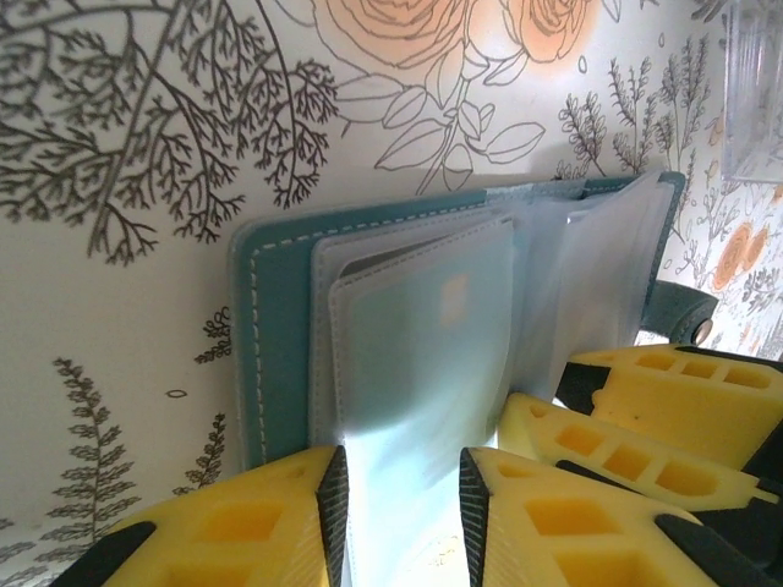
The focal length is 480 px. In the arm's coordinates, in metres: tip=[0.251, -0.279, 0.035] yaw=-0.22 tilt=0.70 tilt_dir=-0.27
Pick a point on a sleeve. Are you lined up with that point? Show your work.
Sleeve: at (416, 355)
Going straight down, the gripper lands at: (371, 438)
Error right in the picture ≈ 0.013 m
Error up in the picture ≈ 0.016 m
Picture right, in the arm's axes = (cos(yaw), sin(yaw)) = (cos(-0.22), sin(-0.22)) = (0.976, -0.218)
Picture up, in the arm's axes = (-sin(yaw), cos(yaw)) = (0.218, 0.976)
Move = error right × picture right + error up × picture up = 0.013 × (0.976, -0.218) + 0.016 × (0.218, 0.976) = (0.016, 0.013) m
Target = tip + move = (0.251, -0.279) + (0.016, 0.013) = (0.267, -0.266) m
Distance to move = √(0.016² + 0.013²) = 0.021 m
Lined up (within 0.02 m)? 0.021 ≥ 0.02, so no
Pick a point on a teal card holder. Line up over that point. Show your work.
Teal card holder: at (279, 329)
Going straight down, the gripper lands at: (371, 438)
Error right in the picture ≈ -0.015 m
Error up in the picture ≈ 0.032 m
Picture right, in the arm's axes = (cos(yaw), sin(yaw)) = (cos(-0.22), sin(-0.22)) = (0.976, -0.218)
Picture up, in the arm's axes = (-sin(yaw), cos(yaw)) = (0.218, 0.976)
Move = error right × picture right + error up × picture up = -0.015 × (0.976, -0.218) + 0.032 × (0.218, 0.976) = (-0.008, 0.035) m
Target = tip + move = (0.251, -0.279) + (-0.008, 0.035) = (0.243, -0.244) m
Distance to move = √((-0.008)² + 0.035²) = 0.036 m
Lined up to begin with (within 0.02 m)? 0.036 ≥ 0.02, so no
